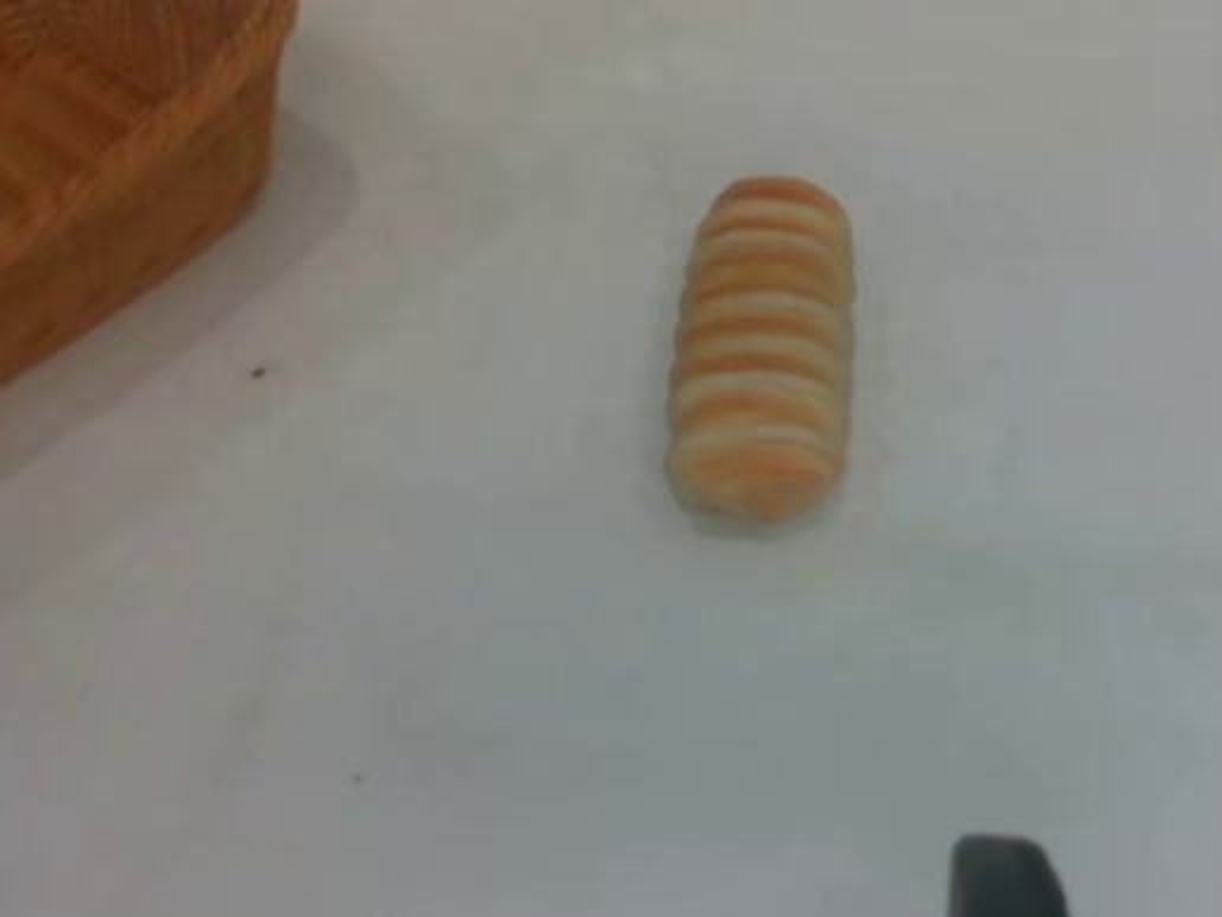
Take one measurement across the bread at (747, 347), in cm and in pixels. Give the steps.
Actual size ≈ 6.1 cm
Endpoints: (677, 343), (852, 355)
Size in pixels = √((852 - 677)² + (355 - 343)²) = 175 px
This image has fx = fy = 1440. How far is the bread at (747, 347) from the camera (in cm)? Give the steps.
Distance = focal length · actual size / size in pixels = 1440 · 6.1 / 175 = 50.2 cm
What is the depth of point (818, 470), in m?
0.475
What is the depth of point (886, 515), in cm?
50.7
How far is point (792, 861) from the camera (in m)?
0.443
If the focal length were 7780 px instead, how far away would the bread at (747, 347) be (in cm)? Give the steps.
Distance = focal length · actual size / size in pixels = 7780 · 6.1 / 175 = 271.2 cm
